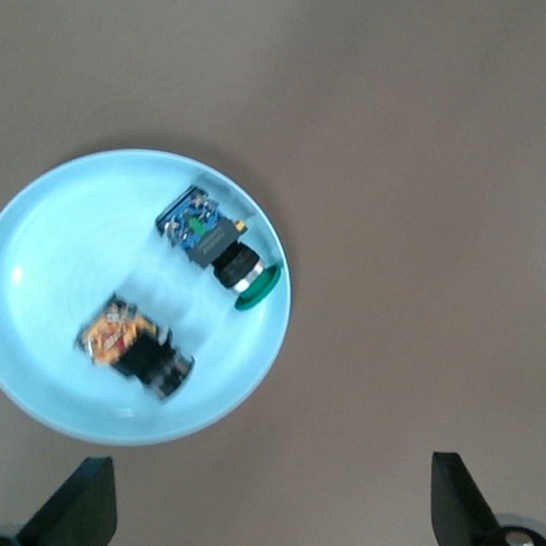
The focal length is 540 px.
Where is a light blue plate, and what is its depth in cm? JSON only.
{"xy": [76, 239], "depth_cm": 31.9}
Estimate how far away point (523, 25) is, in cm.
37.6
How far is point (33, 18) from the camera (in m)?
0.287
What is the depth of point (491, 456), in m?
0.460
